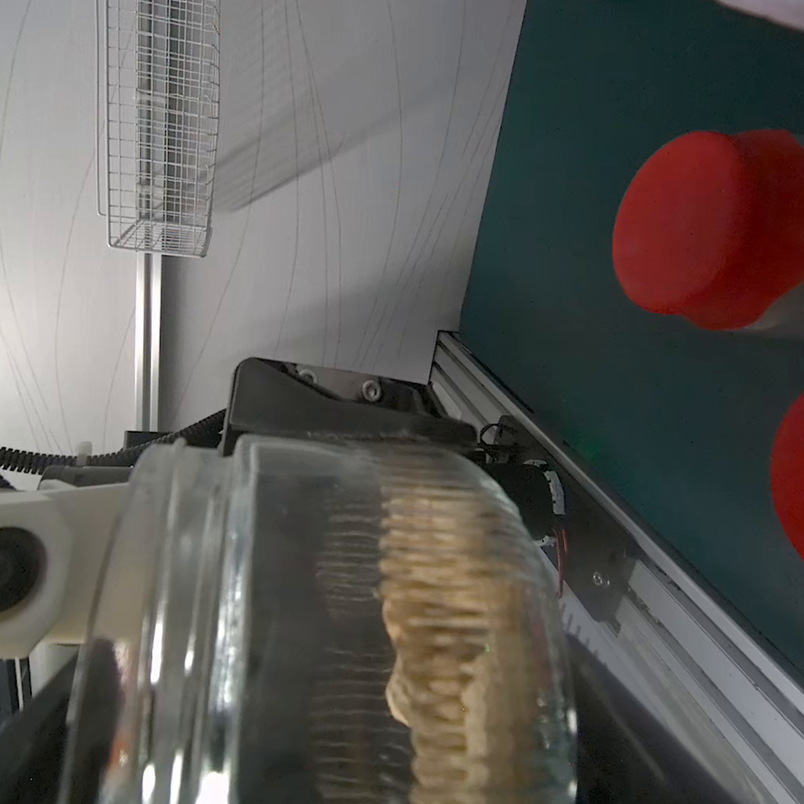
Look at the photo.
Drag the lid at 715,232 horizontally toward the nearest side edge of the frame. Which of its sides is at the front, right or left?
right

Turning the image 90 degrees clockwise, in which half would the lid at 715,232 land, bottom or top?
bottom

